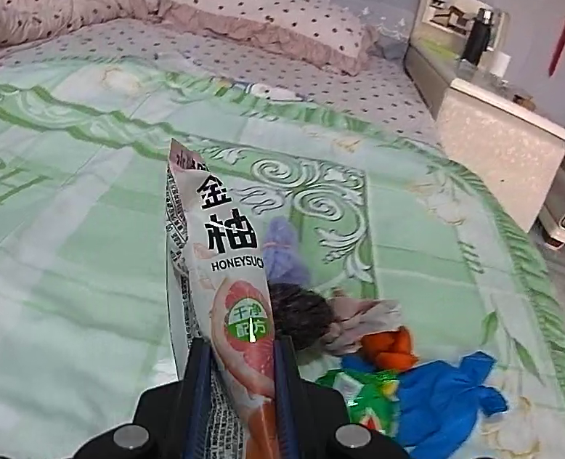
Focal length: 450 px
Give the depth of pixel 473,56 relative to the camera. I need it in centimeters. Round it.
174 cm
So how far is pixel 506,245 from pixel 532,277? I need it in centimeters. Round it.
6 cm
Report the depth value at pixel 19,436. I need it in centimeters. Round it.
23 cm
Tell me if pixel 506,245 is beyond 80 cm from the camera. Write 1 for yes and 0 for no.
0
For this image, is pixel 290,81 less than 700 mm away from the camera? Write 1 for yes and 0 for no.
0
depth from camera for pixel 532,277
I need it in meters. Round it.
0.54 m
